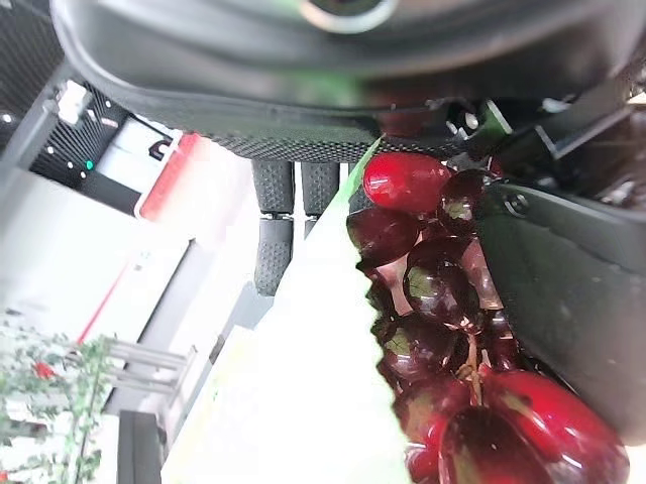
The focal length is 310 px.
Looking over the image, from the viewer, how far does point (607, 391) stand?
2.62 inches

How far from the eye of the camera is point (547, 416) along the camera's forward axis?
0.227 ft

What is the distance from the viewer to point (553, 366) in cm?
7.6

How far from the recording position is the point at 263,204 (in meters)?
0.134

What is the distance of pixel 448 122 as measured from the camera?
0.062 m

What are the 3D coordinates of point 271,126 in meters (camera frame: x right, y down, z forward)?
(-0.013, -0.025, 0.061)

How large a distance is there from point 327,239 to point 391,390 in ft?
0.150

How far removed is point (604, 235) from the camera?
52 mm

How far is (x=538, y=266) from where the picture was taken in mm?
65

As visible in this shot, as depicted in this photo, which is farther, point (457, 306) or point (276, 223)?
point (276, 223)

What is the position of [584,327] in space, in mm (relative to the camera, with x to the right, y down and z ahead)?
(51, 15, 63)

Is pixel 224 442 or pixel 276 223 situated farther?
pixel 276 223

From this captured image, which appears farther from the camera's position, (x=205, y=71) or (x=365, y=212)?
(x=365, y=212)

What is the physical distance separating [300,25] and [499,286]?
0.233 ft

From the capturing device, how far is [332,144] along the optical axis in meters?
0.074

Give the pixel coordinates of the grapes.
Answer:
[434,304]

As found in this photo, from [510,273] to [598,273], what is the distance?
0.71 inches
